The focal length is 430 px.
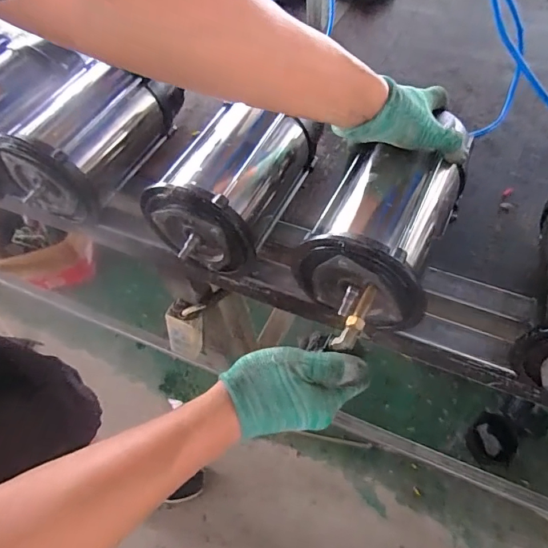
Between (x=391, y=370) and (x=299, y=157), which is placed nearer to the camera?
(x=299, y=157)

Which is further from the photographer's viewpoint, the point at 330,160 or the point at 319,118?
the point at 330,160

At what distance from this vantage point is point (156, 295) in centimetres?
154.8

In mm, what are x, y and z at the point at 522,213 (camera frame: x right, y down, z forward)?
(331, -79, 547)

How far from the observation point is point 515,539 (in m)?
1.008

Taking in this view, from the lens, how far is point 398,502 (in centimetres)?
109.2

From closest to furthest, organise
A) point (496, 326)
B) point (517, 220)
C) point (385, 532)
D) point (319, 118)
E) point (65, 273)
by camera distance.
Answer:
1. point (319, 118)
2. point (496, 326)
3. point (517, 220)
4. point (385, 532)
5. point (65, 273)

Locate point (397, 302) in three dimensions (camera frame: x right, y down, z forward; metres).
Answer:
(0.121, 0.029, 0.408)

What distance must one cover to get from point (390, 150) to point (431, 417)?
0.986 m

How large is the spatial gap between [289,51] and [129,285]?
1.327 m

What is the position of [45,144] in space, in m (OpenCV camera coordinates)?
(-0.267, -0.151, 0.537)

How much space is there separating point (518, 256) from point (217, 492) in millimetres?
991

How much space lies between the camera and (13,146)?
53.8 cm

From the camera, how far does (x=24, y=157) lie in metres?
0.542

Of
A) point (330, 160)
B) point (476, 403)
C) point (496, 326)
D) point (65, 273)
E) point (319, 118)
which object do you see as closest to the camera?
point (319, 118)

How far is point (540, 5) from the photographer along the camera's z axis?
0.832m

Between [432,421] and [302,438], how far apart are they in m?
0.378

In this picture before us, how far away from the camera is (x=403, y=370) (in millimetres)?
1280

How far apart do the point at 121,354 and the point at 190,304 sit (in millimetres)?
871

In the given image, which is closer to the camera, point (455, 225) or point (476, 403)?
point (455, 225)

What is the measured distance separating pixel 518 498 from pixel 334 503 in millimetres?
449

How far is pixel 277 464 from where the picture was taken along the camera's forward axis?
1180mm

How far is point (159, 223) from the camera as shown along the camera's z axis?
0.507 metres
